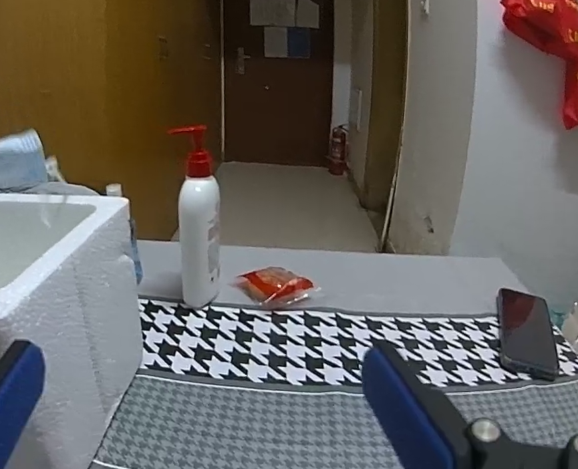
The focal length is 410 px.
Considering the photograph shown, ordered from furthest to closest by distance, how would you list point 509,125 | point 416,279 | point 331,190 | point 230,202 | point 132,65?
point 331,190 → point 230,202 → point 132,65 → point 509,125 → point 416,279

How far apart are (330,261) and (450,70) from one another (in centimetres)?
119.9

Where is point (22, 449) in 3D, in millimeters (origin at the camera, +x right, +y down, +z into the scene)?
(-156, 136, 187)

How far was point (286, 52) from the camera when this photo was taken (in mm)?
3584

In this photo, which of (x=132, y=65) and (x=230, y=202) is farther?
(x=230, y=202)

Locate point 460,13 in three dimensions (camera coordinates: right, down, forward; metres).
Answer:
(0.662, -0.774, 1.240)

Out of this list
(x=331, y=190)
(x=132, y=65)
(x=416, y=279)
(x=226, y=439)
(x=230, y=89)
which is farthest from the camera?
(x=230, y=89)

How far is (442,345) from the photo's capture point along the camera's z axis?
16.55 inches

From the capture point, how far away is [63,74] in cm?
128.2

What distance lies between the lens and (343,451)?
0.950 ft

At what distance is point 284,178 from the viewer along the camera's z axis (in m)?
3.58

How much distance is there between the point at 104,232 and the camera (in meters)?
0.26

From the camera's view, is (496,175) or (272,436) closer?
(272,436)

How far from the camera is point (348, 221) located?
277.7cm

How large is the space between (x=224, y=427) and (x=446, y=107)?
4.884 ft

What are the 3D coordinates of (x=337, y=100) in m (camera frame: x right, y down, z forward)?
(0.500, -1.262, 3.763)

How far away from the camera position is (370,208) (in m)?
3.00

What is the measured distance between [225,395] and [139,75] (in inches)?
64.70

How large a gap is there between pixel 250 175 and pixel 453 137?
2417mm

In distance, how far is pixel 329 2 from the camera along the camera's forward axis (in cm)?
338.5

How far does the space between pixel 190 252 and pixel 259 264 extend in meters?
0.15

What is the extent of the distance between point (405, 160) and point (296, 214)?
102.7cm

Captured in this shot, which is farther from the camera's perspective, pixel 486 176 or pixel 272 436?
pixel 486 176
